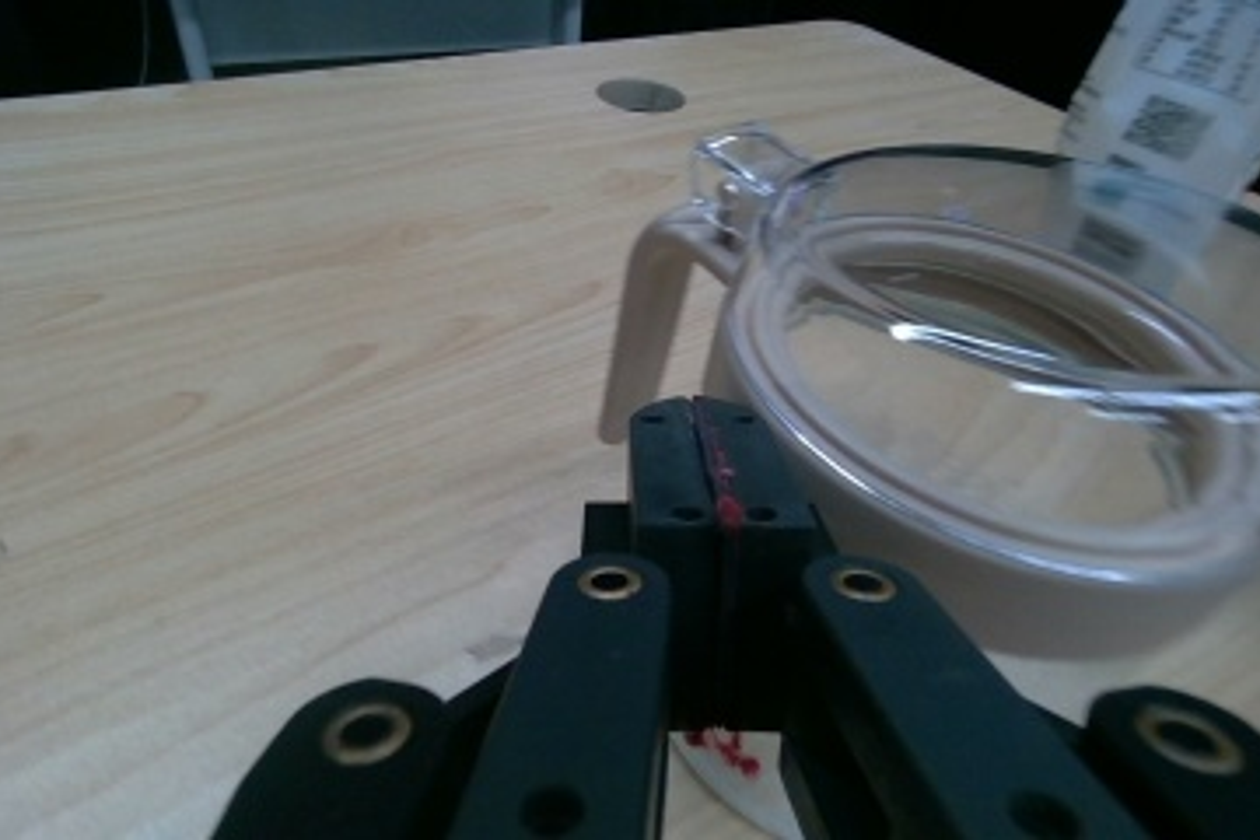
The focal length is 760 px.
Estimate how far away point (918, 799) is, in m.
0.050
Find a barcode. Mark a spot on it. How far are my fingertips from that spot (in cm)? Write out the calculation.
Where the fingertips would meet: pixel (681, 471), depth ≈ 11.4 cm
Barcode: pixel (1170, 127), depth ≈ 23.6 cm
Ahead = object depth − fingertip depth = 23.6 − 11.4 = 12.2 cm
Right of the fingertips ≈ 16.4 cm
Down from the fingertips ≈ -9.9 cm
Total distance = √(ahead² + right² + down²) = √(12.2² + 16.4² + (-9.9)²) = 22.7 cm
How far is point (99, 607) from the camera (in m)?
0.165
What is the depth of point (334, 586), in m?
0.175
